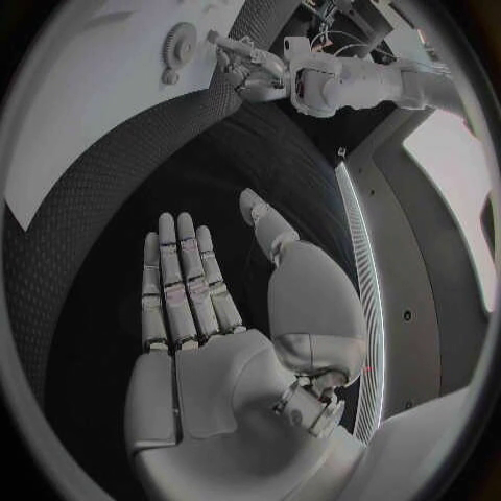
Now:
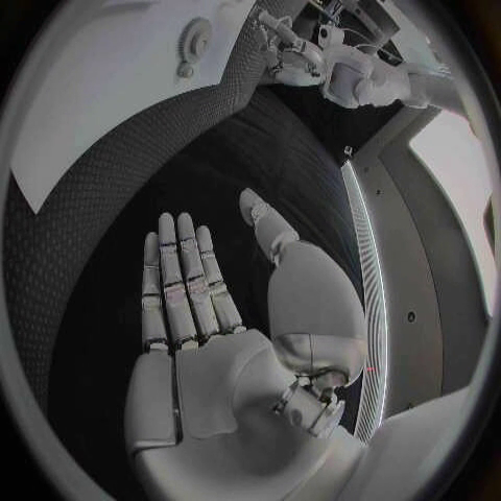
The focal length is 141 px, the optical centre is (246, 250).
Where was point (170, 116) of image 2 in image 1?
[158, 122]
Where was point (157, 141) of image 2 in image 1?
[145, 148]
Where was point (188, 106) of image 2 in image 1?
[177, 111]
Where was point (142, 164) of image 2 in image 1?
[130, 171]
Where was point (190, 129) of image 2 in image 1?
[180, 134]
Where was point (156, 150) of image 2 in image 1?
[144, 157]
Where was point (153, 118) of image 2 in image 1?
[141, 125]
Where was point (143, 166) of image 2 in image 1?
[132, 173]
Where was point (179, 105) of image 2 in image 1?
[167, 111]
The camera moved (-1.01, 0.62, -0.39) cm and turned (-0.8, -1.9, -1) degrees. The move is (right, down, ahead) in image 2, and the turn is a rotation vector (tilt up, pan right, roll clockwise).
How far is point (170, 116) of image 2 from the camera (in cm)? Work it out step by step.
Same point in image 1: (158, 122)
Lens distortion: too large to triangulate
Depth ~ 19.3 cm
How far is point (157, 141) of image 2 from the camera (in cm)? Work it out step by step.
Same point in image 1: (145, 148)
Lens distortion: too large to triangulate
Depth ~ 20.2 cm
